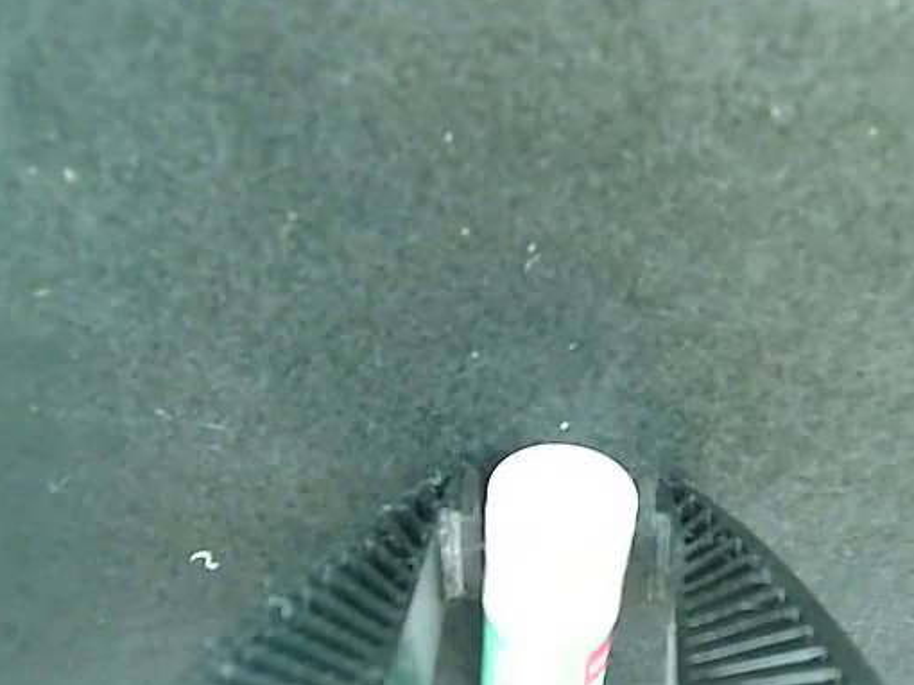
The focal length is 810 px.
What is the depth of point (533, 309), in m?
0.120
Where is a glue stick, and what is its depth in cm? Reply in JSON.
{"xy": [560, 517], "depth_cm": 11.9}
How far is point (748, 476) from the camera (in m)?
0.133
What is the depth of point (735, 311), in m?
0.118
